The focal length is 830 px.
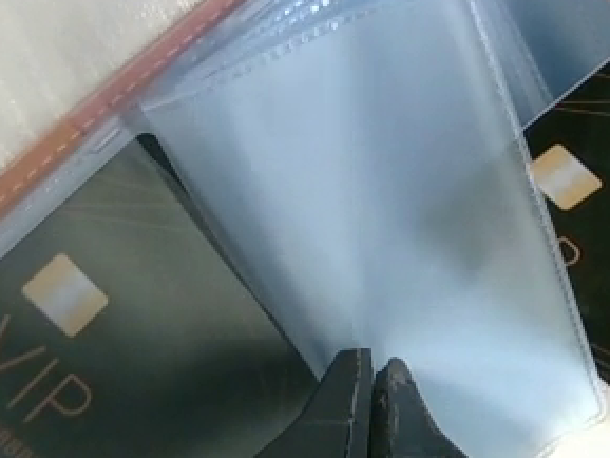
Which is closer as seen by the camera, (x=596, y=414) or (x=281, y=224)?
(x=281, y=224)

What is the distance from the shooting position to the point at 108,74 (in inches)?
5.35

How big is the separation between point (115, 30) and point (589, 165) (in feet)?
0.258

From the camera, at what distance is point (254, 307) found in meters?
0.140

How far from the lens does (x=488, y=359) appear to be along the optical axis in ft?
0.502

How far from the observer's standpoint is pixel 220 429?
0.140m

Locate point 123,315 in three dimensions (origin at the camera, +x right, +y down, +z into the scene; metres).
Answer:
(-0.029, 0.014, 0.133)

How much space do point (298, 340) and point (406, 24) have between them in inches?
2.26

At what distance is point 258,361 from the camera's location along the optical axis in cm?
14.1

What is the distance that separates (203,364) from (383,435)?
44mm

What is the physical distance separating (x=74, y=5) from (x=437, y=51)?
0.059 meters

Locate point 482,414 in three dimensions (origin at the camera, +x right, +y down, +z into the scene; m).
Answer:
(0.034, 0.036, 0.155)

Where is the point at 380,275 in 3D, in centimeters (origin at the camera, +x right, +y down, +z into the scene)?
(1.4, 0.8, 14.6)

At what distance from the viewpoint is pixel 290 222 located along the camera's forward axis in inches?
5.53

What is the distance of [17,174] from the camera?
0.434 feet

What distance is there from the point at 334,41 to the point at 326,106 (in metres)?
0.011

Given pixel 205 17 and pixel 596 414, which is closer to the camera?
pixel 205 17

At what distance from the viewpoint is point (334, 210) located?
142 millimetres

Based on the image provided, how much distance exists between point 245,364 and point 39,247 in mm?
38

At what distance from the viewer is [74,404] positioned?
0.131m
